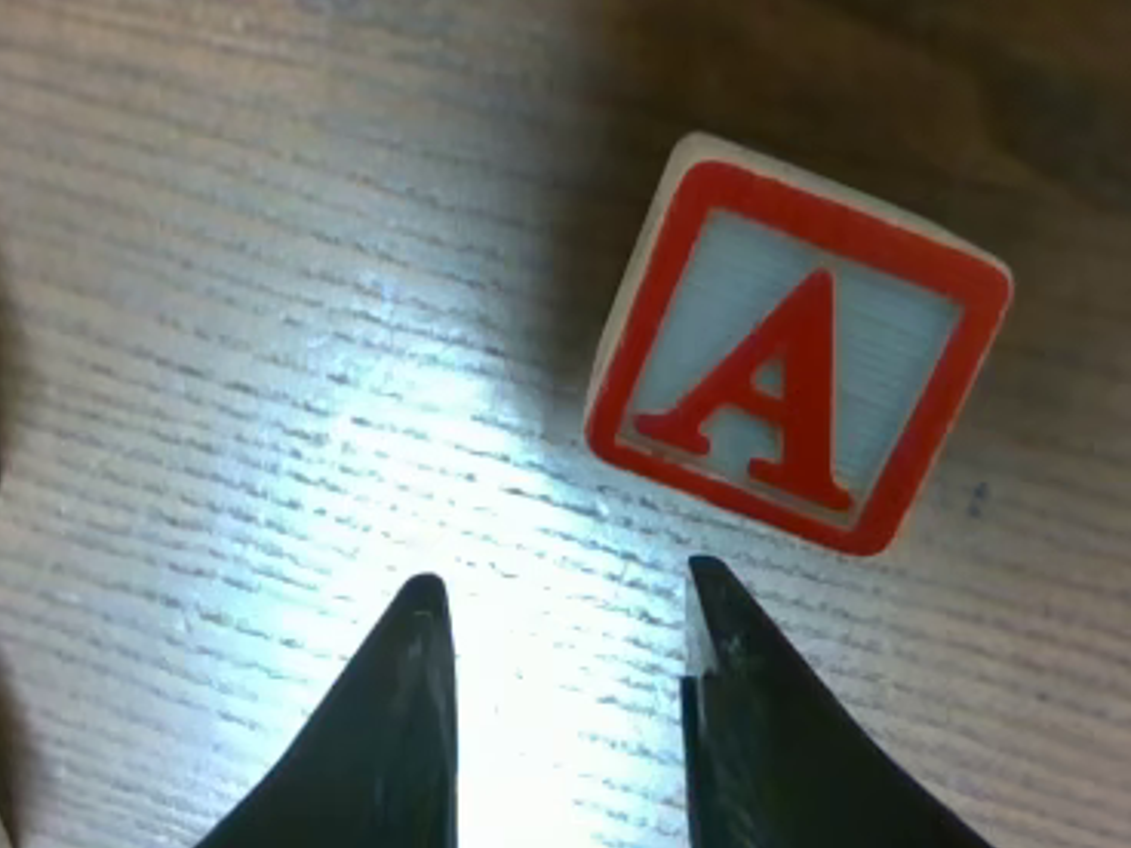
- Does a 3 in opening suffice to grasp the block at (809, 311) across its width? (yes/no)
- yes
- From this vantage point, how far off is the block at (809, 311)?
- approx. 8.4 cm
